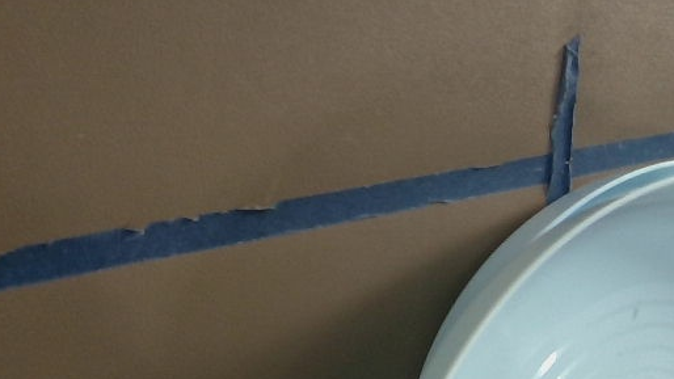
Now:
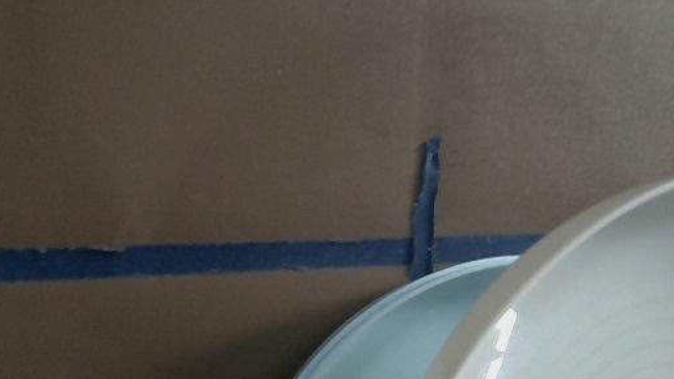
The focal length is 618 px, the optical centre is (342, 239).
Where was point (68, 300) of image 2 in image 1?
[224, 267]
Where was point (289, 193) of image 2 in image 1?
[433, 121]
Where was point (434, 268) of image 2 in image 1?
[571, 184]
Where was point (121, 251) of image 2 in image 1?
[271, 208]
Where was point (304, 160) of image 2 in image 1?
[447, 83]
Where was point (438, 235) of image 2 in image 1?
[575, 147]
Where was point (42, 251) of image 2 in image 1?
[194, 219]
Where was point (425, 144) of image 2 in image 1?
[565, 48]
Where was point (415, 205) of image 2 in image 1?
[555, 117]
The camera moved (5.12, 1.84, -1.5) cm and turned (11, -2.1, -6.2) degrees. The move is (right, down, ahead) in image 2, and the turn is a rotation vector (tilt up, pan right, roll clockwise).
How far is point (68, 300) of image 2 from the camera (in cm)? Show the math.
Match in image 1: (224, 267)
Lens distortion: small
With the camera's turn undone = (224, 267) rotated by (-11, 2.1, 6.2) degrees = (236, 376)
Disparity in x = 236 - 68 = 168 px
Pixels from centre = 236 - 342 = -106 px
Depth = (focal length * move right - pixels from centre * move ahead) / disparity = (618 * 5.12 - (-106) * (-1.5)) / 168 = (3164.16 - 159) / 168 = 3005.16 / 168 = 17.9 cm
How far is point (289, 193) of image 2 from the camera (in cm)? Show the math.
Match in image 1: (433, 121)
Lens distortion: small
With the camera's turn undone = (433, 121) rotated by (-11, 2.1, 6.2) degrees = (460, 252)
Disparity in x = 460 - 289 = 171 px
Pixels from centre = 460 - 342 = 118 px
Depth = (focal length * move right - pixels from centre * move ahead) / disparity = (618 * 5.12 - 118 * (-1.5)) / 171 = (3164.16 - (-177)) / 171 = 3341.16 / 171 = 19.5 cm
